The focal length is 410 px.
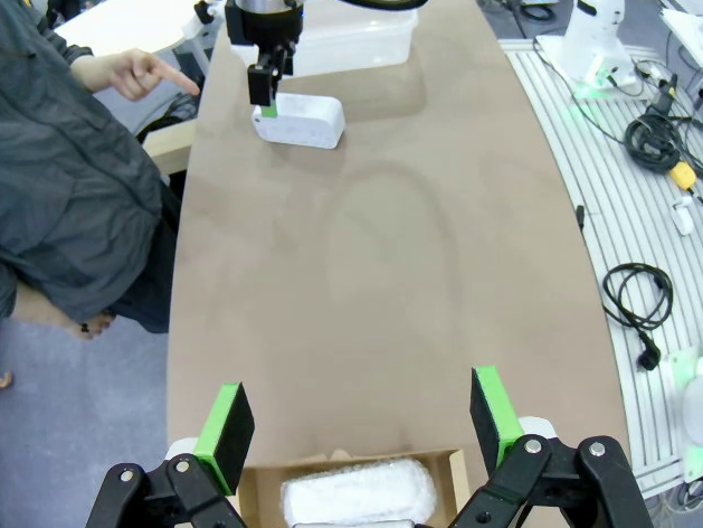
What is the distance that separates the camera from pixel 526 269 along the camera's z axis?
1.674ft

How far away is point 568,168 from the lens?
0.72m

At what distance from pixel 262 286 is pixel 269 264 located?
0.03 m

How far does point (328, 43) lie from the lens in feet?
2.01

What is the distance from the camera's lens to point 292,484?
1.208ft

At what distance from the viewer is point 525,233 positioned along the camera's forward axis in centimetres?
53.1

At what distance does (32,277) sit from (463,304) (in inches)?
24.98

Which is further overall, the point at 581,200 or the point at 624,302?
the point at 581,200

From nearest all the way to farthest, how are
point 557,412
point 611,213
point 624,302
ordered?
point 557,412, point 624,302, point 611,213

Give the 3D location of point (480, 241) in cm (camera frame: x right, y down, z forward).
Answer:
(17.5, -3.2, 53.3)

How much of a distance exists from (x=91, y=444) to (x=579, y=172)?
6.415ft

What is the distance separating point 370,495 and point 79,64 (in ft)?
2.45

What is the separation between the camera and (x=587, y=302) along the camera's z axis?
481mm

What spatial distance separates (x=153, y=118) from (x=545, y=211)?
218.4 cm

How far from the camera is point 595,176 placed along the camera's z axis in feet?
2.31

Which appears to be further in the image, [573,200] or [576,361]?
[573,200]

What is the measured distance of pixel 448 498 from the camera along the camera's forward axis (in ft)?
1.33

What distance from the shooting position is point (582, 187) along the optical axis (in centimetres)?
69.8

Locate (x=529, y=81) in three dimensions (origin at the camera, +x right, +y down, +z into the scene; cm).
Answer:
(41.6, -43.1, 82.5)

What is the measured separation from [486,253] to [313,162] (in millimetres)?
295

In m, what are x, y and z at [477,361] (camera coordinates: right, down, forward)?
(0.154, 0.119, 0.469)

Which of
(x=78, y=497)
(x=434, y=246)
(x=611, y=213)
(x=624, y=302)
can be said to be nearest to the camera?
(x=434, y=246)

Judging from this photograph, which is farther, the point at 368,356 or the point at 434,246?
the point at 434,246
